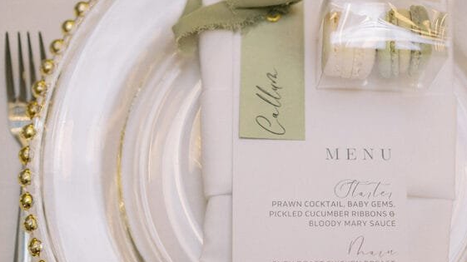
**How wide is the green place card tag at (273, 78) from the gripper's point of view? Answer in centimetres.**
My estimate is 3.6 centimetres.

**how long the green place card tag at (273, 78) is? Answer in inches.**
3.0 inches or so.

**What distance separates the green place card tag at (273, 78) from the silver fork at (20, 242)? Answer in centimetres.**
They're about 17.7 centimetres apart.

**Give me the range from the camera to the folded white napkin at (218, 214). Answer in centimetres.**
That's 54.2 centimetres.

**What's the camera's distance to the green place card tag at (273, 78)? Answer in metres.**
It's 0.554 metres away.

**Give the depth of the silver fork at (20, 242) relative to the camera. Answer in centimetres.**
That's 56.5 centimetres.

